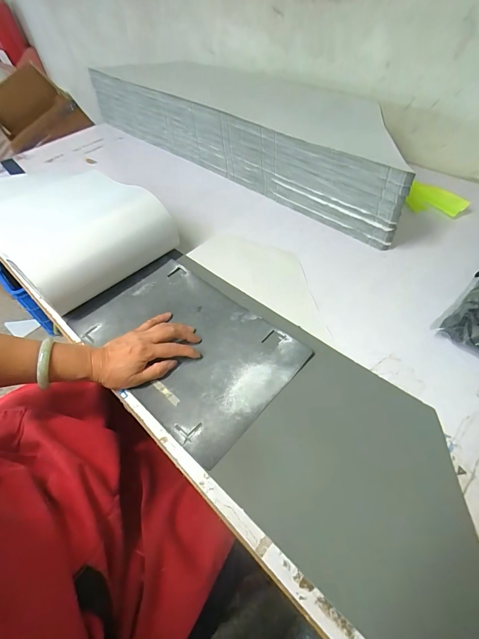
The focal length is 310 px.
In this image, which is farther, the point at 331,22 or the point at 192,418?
the point at 331,22

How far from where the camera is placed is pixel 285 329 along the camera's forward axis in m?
0.499

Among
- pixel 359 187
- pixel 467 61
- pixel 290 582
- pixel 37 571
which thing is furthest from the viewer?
pixel 467 61

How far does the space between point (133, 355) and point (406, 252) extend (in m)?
0.536

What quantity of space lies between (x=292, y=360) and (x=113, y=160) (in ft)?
3.224

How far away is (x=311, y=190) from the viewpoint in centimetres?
65.1

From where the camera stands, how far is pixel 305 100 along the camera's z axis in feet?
3.448

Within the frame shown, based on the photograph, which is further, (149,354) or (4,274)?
(4,274)

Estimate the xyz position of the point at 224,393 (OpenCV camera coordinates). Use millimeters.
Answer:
(-22, 103, 434)

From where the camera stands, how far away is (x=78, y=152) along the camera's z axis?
3.250 ft

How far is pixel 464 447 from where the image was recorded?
1.240 ft

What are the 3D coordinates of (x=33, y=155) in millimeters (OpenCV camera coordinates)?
(-645, -512, 967)

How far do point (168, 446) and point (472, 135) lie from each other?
0.893 meters

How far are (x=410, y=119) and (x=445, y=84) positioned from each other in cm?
9.5

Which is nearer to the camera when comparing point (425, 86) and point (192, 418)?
point (192, 418)

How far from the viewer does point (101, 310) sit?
1.819ft

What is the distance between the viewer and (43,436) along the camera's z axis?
0.402m

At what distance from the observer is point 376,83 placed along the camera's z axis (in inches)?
29.74

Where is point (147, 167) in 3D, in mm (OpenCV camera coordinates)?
(-309, -507, 1034)

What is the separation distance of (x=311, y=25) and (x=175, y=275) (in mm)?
760

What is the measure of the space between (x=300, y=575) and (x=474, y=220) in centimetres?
67.7

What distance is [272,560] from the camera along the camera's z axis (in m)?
0.320

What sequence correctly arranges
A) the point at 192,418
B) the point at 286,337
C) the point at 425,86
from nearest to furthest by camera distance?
the point at 192,418
the point at 286,337
the point at 425,86
